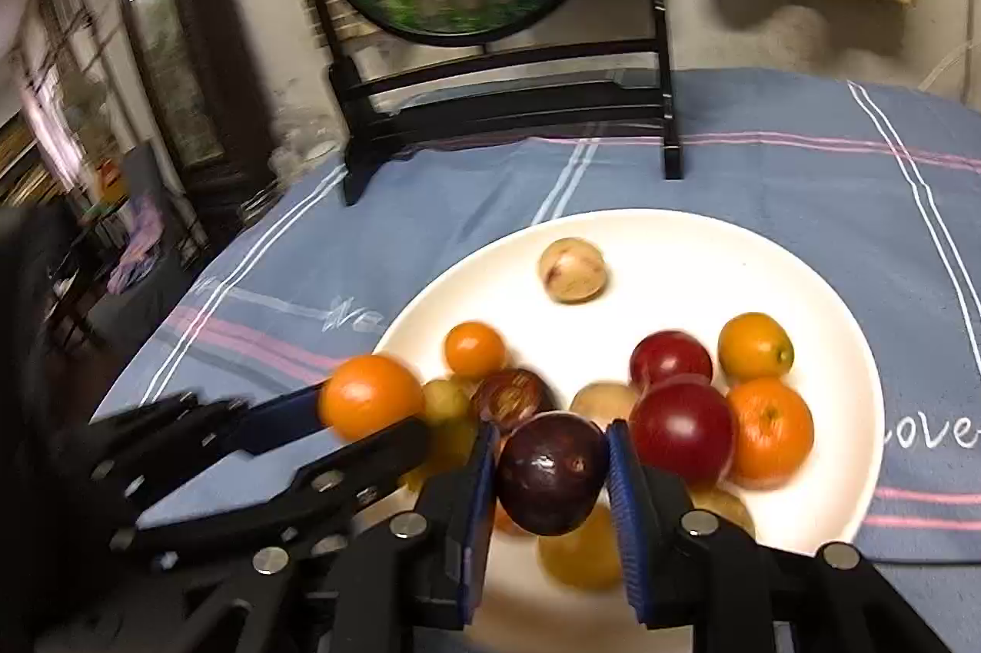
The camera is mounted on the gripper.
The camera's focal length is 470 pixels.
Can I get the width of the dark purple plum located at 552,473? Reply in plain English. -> Approximately 1.0 in.
